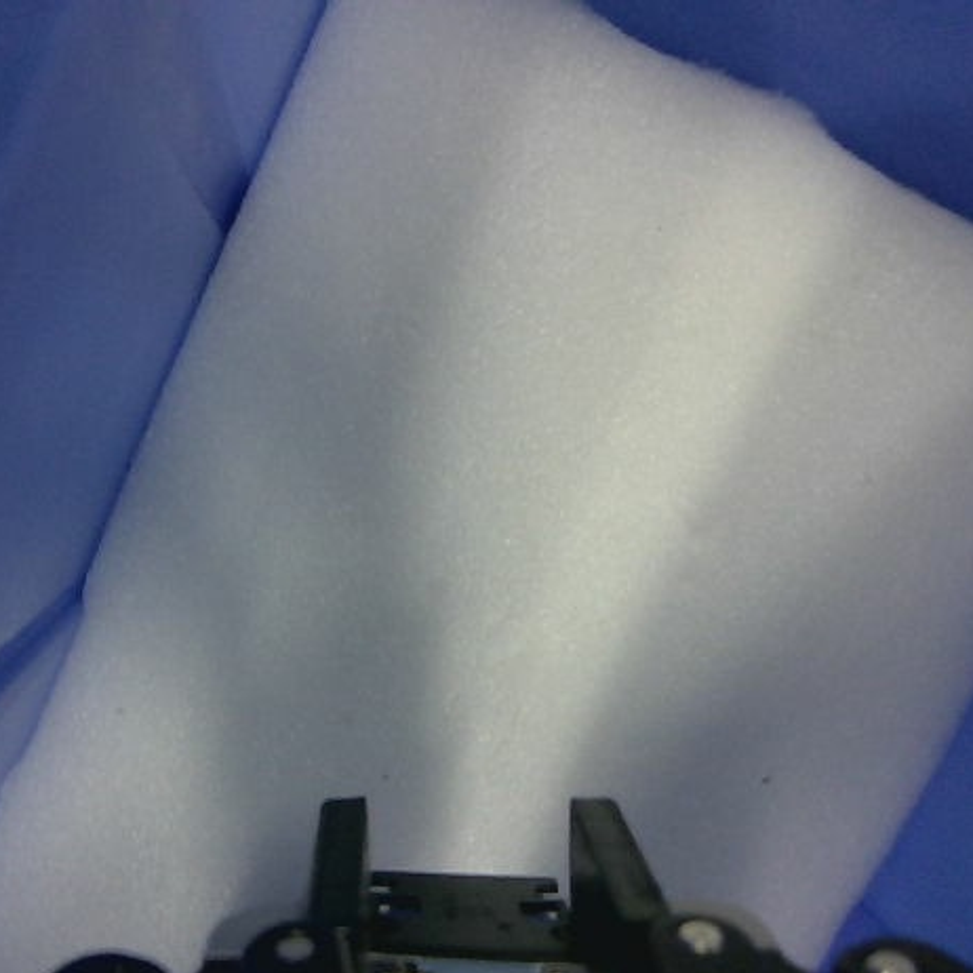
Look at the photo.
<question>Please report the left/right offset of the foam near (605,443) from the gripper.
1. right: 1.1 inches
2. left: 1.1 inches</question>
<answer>1.</answer>
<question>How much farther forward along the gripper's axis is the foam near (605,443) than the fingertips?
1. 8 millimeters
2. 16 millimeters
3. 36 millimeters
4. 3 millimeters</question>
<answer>3.</answer>
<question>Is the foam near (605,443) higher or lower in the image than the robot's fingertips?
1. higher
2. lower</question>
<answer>1.</answer>
